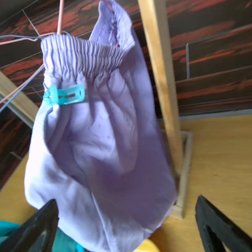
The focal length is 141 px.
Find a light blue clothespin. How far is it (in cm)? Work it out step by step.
Location: (63, 95)
Edge pixels: (43, 97), (84, 91)
Size in pixels = sqrt((84 - 43)^2 + (97 - 91)^2) = 41 px
Actual size: about 4.0 cm
Depth = focal length * actual size / size in pixels = 141 * 4.0 / 41 = 13.8 cm
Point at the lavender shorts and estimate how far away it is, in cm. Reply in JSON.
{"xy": [100, 142], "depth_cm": 17.3}
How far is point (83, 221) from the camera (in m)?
0.133
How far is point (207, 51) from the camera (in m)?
0.399
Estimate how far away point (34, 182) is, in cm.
11.2
